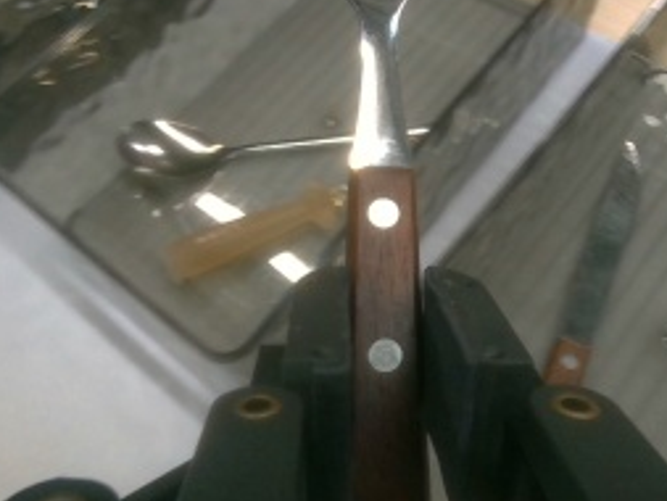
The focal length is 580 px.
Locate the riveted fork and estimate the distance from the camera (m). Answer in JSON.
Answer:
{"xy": [378, 214], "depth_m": 0.091}

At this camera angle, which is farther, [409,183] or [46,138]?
[46,138]

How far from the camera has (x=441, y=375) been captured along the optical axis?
0.257 feet

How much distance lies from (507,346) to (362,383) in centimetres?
2.3

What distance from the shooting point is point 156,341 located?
0.258 metres

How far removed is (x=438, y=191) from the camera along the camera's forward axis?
24.6 centimetres

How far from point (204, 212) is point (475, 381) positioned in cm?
23.3

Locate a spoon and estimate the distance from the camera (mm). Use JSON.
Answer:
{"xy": [175, 143], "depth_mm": 280}

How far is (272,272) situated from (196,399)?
2.57 inches

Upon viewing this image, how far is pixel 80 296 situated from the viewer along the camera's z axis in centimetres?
27.2

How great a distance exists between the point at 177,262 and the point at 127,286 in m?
0.031

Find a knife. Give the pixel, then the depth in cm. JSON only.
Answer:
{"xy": [599, 251], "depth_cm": 25.2}

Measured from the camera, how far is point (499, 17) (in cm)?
32.1

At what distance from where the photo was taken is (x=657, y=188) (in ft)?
0.862

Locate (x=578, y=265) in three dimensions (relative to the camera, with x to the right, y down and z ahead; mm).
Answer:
(107, 6, 250)

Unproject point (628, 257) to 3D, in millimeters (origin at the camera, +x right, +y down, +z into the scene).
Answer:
(129, 3, 250)

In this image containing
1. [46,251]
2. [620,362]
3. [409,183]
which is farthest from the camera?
[46,251]

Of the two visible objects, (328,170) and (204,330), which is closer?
(204,330)

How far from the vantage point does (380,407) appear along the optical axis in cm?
8.3

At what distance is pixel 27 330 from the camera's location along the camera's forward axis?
0.267 m
